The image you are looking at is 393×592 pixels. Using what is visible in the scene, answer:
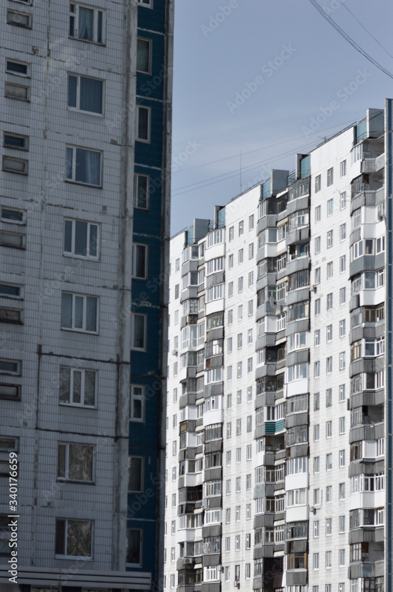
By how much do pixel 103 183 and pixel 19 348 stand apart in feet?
28.5

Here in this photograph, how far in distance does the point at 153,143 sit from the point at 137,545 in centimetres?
1856

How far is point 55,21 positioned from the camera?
53.3 meters

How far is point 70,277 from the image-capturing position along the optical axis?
50.7 meters

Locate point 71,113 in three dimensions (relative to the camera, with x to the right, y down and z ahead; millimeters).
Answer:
(-5498, -7974, 52562)

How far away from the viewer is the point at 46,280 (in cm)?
5009

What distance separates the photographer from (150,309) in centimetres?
5447

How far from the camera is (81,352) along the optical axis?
164 feet

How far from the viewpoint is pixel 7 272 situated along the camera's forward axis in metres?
49.3

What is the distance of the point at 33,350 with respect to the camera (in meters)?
49.0

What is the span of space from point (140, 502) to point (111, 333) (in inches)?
292

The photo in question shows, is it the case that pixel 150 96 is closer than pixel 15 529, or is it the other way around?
pixel 15 529

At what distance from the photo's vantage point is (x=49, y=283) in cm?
5012

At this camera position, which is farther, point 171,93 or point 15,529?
point 171,93

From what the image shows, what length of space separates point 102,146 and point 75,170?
1821 mm

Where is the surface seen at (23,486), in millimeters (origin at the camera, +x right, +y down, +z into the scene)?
(-6789, 7473, 46969)

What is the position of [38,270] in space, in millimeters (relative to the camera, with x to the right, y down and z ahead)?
(-6615, -1074, 50031)

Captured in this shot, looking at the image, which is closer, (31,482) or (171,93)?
(31,482)

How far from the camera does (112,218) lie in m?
52.4

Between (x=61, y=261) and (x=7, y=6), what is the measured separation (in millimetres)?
11454

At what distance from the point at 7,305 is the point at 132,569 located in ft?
40.3
